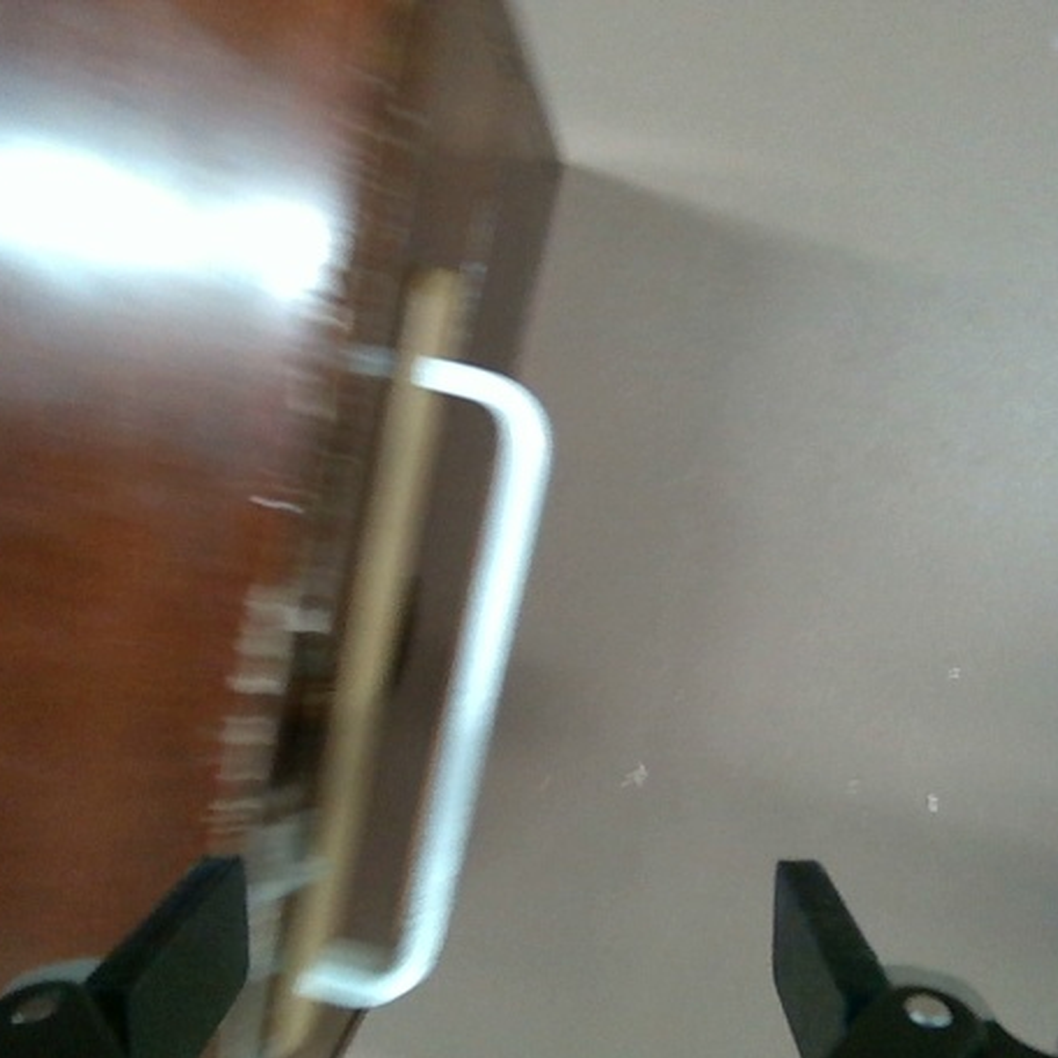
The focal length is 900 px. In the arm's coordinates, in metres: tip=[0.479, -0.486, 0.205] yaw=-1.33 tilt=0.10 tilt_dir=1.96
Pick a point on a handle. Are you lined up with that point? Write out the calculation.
Handle: pixel (481, 674)
Spot straight below the gripper: (593, 664)
Error right in the picture ≈ -0.015 m
Error up in the picture ≈ 0.030 m
Picture right, in the arm's axes = (cos(yaw), sin(yaw)) = (cos(-1.33), sin(-1.33)) = (0.238, -0.971)
Picture up, in the arm's axes = (-sin(yaw), cos(yaw)) = (0.971, 0.238)
Move = error right × picture right + error up × picture up = -0.015 × (0.238, -0.971) + 0.030 × (0.971, 0.238) = (0.026, 0.022) m
Goal = tip + move = (0.479, -0.486) + (0.026, 0.022) = (0.505, -0.464) m
Length of the move = √(0.026² + 0.022²) = 0.034 m
Lined up (within 0.02 m)? 0.034 ≥ 0.02, so no
